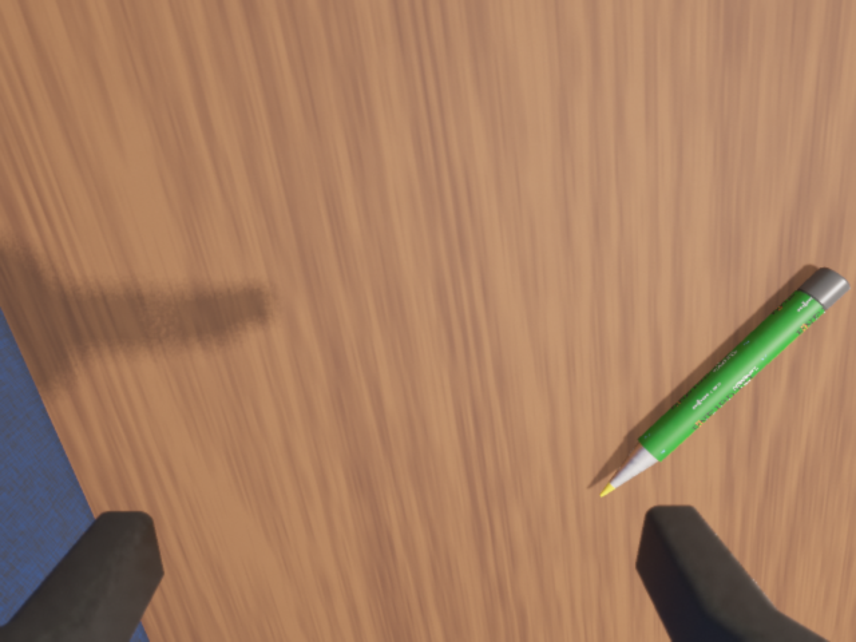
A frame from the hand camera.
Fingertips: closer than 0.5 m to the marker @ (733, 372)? Yes
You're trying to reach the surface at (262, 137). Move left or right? Left
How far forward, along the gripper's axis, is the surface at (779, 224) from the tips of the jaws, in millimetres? ~163 mm
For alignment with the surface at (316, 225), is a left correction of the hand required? Yes
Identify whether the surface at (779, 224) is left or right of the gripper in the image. Right
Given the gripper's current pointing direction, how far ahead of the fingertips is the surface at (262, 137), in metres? ~0.157 m
